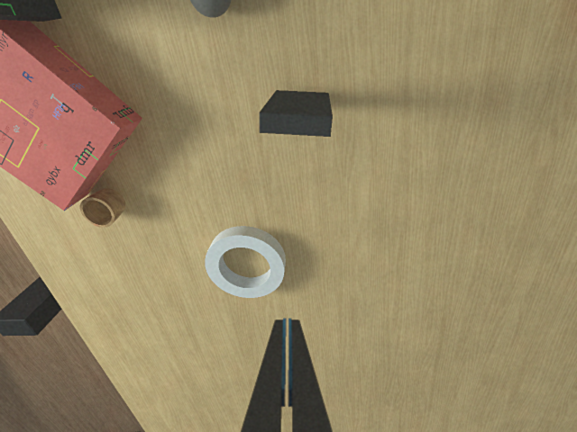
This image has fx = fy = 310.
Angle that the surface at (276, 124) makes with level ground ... 0°
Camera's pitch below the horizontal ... 59°
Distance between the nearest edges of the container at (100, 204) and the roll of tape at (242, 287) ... 13 centimetres
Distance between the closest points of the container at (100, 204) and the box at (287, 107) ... 25 centimetres
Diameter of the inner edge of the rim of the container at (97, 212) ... 4 centimetres
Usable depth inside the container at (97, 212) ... 3 centimetres
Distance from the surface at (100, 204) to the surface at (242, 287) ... 23 centimetres
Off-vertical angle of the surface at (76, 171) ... 90°
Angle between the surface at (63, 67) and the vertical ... 0°
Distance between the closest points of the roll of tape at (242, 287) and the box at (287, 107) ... 17 centimetres
